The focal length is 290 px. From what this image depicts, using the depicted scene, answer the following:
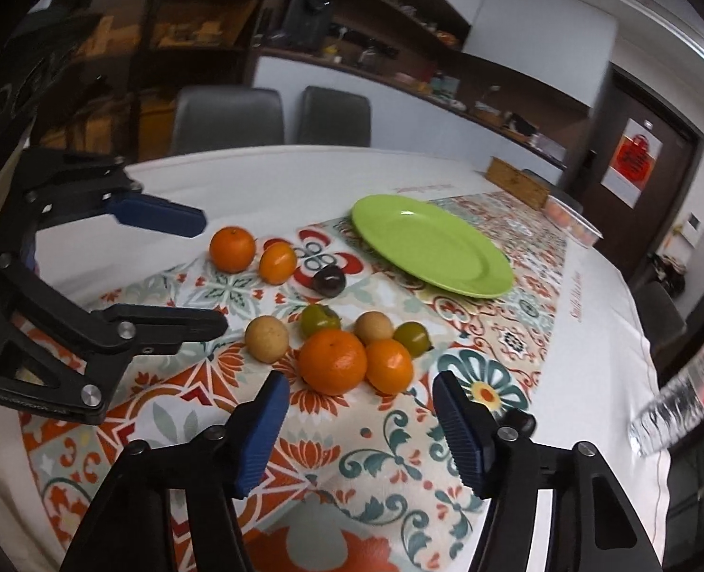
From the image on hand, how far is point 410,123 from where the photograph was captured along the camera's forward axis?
5.075 feet

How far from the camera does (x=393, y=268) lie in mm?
304

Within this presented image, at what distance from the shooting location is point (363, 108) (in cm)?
115.2

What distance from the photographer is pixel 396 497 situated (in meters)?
0.129

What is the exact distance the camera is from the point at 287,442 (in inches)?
5.54

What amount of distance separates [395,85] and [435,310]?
4.883 ft

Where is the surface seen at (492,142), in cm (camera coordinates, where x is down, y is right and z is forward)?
(-101.8, 97.3, 170.9)

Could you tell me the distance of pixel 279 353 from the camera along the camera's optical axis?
6.67 inches

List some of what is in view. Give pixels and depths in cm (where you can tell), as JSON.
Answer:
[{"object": "dark plum", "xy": [330, 281], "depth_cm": 22.8}, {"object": "empty green plate", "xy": [433, 245], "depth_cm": 36.1}, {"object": "water bottle", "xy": [680, 397]}]

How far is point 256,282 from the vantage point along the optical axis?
0.232 m

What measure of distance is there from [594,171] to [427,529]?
256.6 cm

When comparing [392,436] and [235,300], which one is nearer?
[392,436]

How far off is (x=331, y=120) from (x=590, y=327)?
1133 millimetres

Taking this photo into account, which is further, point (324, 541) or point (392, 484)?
point (392, 484)

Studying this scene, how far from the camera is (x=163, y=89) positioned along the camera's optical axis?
33.39 inches

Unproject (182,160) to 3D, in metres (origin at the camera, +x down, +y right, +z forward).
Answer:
(-0.210, -0.281, 0.394)

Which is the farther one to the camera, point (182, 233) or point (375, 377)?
point (375, 377)

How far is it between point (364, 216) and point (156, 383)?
10.94 inches
